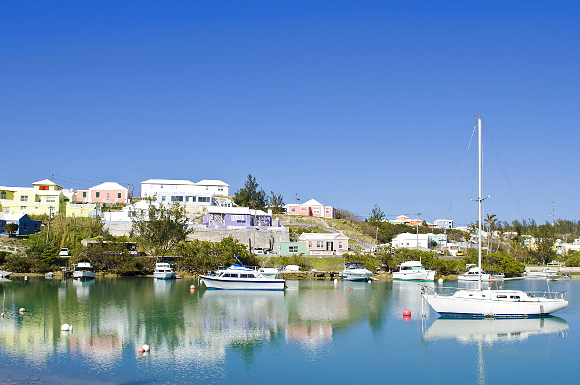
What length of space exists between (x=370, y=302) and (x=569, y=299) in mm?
19567

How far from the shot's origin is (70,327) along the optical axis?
94.1 feet

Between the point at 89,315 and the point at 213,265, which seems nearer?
the point at 89,315

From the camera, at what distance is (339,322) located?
1289 inches

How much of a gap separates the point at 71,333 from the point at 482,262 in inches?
2390

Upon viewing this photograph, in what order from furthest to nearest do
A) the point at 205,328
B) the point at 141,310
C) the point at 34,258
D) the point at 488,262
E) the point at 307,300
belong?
the point at 488,262
the point at 34,258
the point at 307,300
the point at 141,310
the point at 205,328

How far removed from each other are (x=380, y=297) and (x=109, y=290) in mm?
25709

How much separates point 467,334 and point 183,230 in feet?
151

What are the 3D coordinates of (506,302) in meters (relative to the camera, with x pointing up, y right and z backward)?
(-7.37, 14.52, -33.41)

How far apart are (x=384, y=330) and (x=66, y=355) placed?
1800cm

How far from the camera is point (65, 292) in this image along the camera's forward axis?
147 ft

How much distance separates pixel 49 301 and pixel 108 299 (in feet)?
14.7

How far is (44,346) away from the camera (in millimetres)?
24719

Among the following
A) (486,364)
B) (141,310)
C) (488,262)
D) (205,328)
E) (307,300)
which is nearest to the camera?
(486,364)

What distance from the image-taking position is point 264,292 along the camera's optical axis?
48156mm

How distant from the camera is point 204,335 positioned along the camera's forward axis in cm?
2839

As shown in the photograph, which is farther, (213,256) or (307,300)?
(213,256)

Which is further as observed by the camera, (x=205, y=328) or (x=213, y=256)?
(x=213, y=256)

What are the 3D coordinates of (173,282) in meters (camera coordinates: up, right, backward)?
(-10.11, -13.14, -55.88)

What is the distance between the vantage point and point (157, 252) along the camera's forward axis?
6406 centimetres

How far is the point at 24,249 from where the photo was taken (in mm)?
64250

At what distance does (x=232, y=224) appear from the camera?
260ft

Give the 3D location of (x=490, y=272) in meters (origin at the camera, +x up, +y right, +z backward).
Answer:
(-11.39, 28.82, -71.25)
